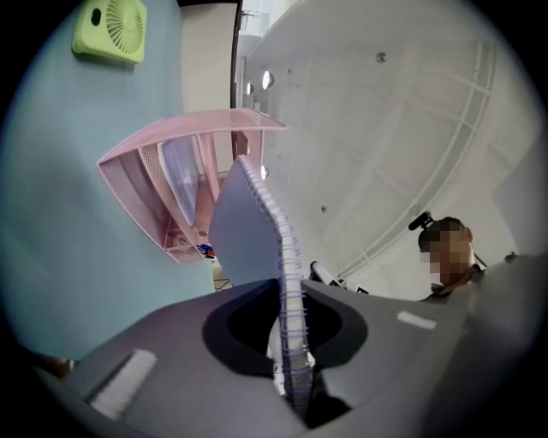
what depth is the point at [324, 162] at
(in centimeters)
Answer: approx. 347.5 cm
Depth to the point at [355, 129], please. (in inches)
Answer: approx. 91.5 in
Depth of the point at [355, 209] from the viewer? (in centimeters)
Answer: approx. 286.0 cm
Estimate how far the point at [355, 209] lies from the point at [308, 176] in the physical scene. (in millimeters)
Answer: approx. 2008 mm
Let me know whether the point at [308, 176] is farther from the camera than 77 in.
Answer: yes
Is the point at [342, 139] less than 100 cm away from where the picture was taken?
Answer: no
